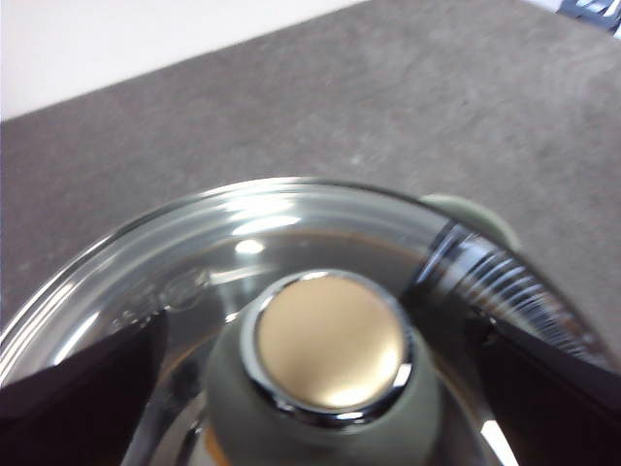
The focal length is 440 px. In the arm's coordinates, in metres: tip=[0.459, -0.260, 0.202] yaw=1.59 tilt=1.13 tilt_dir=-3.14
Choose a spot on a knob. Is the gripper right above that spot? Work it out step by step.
Knob: pixel (328, 342)
Spot straight below the gripper: (317, 322)
Gap right in the picture ~ 0.003 m
Gap up in the picture ~ -0.012 m
Picture right, in the arm's axes = (cos(yaw), sin(yaw)) = (cos(1.59), sin(1.59)) = (-0.019, 1.000)
Picture up, in the arm's axes = (-sin(yaw), cos(yaw)) = (-1.000, -0.019)
Move = gap right * picture right + gap up * picture up = 0.003 * (-0.019, 1.000) + (-0.012) * (-1.000, -0.019) = (0.012, 0.003) m
Target = tip + move = (0.459, -0.260) + (0.012, 0.003) = (0.471, -0.257) m
Length of the move = sqrt(0.012**2 + 0.003**2) = 0.012 m
Lined up (within 0.02 m)? 0.012 < 0.02, so yes
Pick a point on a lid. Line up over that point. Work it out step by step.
Lid: pixel (243, 228)
Spot straight below the gripper: (317, 322)
Gap right in the picture ~ -0.036 m
Gap up in the picture ~ 0.084 m
Picture right, in the arm's axes = (cos(yaw), sin(yaw)) = (cos(1.59), sin(1.59)) = (-0.019, 1.000)
Picture up, in the arm's axes = (-sin(yaw), cos(yaw)) = (-1.000, -0.019)
Move = gap right * picture right + gap up * picture up = -0.036 * (-0.019, 1.000) + 0.084 * (-1.000, -0.019) = (-0.083, -0.038) m
Target = tip + move = (0.459, -0.260) + (-0.083, -0.038) = (0.376, -0.298) m
Length of the move = sqrt((-0.083)**2 + (-0.038)**2) = 0.091 m
Already lined up (within 0.02 m)? 0.091 >= 0.02, so no
